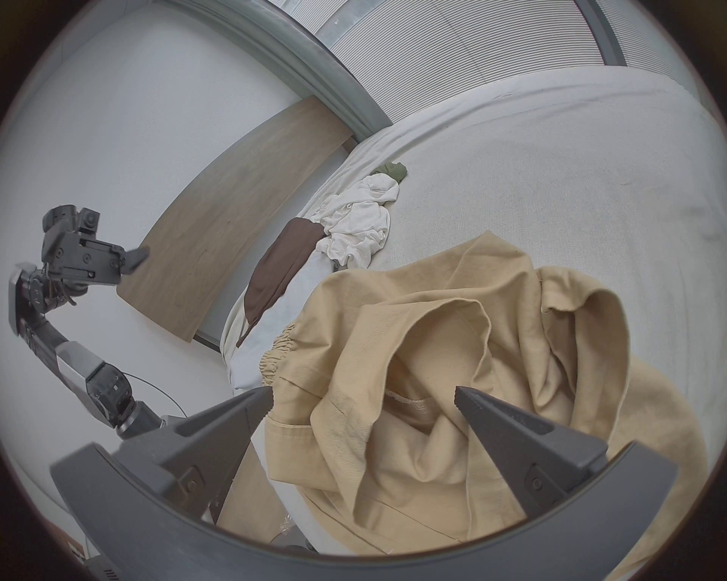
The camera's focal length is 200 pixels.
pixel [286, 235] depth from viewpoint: 51.6 cm
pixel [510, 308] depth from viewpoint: 9.2 cm
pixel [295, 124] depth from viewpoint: 85.9 cm
